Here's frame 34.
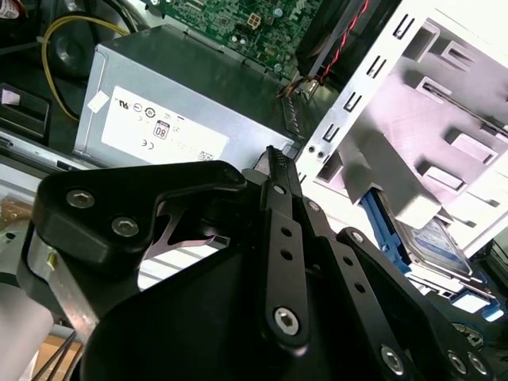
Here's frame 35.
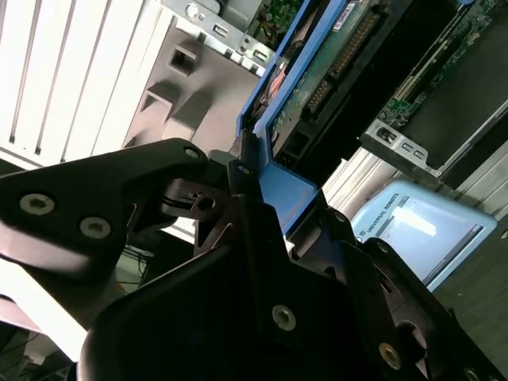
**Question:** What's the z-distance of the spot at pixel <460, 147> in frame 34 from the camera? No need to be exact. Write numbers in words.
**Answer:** thirty-six centimetres

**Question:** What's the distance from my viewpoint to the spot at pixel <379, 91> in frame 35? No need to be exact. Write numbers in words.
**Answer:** twelve centimetres

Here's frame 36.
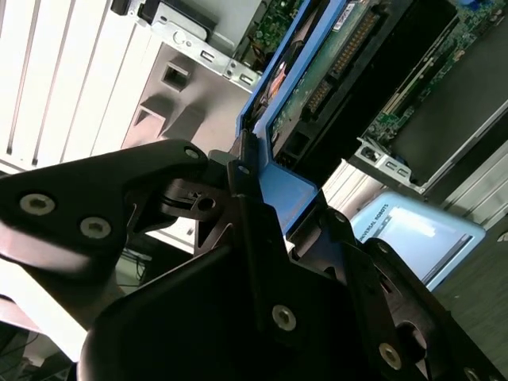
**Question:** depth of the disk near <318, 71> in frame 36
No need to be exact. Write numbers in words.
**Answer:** thirteen centimetres

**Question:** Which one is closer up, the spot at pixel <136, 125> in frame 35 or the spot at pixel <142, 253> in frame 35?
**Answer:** the spot at pixel <136, 125> in frame 35

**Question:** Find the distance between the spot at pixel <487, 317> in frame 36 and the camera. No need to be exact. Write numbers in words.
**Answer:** one hundred eighty-eight centimetres

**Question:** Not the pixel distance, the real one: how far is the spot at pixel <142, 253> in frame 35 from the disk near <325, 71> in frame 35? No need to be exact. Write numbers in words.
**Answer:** one hundred forty-one centimetres

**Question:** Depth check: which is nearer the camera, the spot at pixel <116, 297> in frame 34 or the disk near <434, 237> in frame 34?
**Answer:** the spot at pixel <116, 297> in frame 34

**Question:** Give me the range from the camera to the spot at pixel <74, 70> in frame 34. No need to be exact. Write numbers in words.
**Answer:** thirty-three centimetres

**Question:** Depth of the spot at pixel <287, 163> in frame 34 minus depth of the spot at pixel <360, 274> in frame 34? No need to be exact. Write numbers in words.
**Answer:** six centimetres

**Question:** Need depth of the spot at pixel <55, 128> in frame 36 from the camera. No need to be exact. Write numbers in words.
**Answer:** forty-eight centimetres

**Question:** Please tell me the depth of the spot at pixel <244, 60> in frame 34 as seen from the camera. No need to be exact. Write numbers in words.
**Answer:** thirty-two centimetres

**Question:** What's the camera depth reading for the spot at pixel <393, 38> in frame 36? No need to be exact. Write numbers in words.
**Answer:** eleven centimetres

